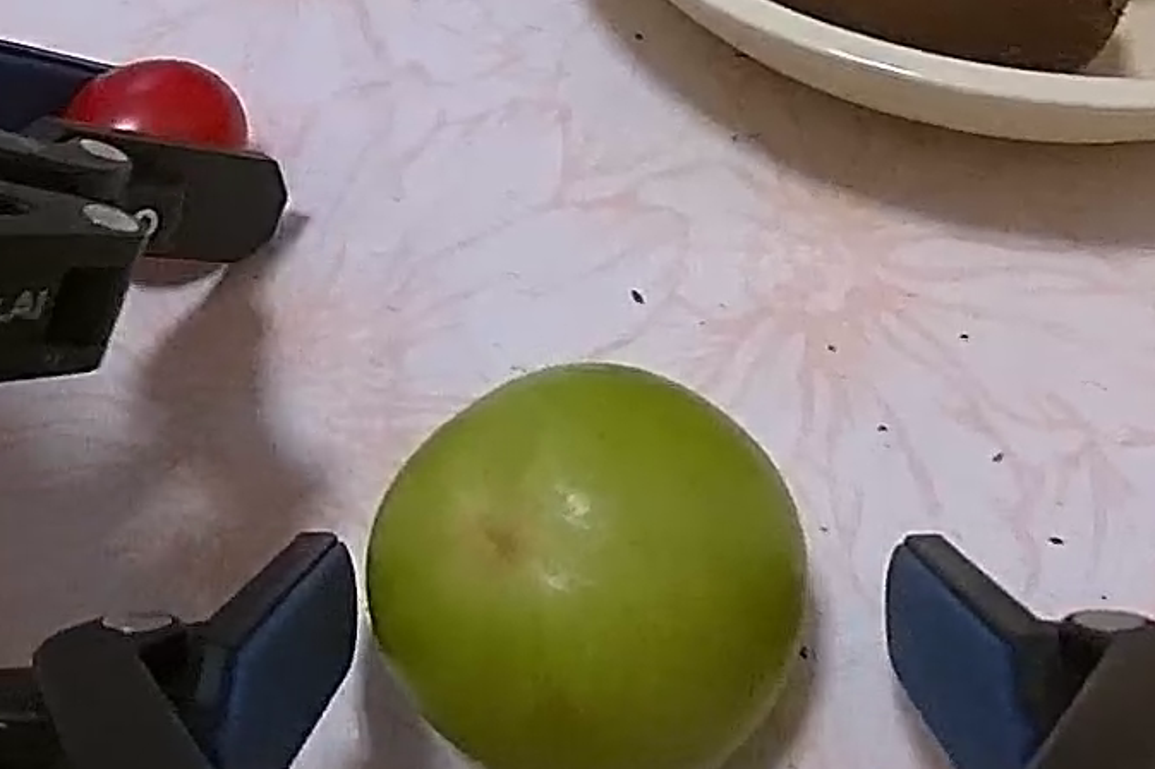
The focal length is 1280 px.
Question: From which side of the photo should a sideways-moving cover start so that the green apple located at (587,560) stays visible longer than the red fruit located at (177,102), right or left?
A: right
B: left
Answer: B

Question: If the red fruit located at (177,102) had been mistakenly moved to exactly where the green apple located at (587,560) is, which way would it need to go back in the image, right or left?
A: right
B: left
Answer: B

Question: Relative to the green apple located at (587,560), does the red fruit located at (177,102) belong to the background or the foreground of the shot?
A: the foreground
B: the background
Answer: B

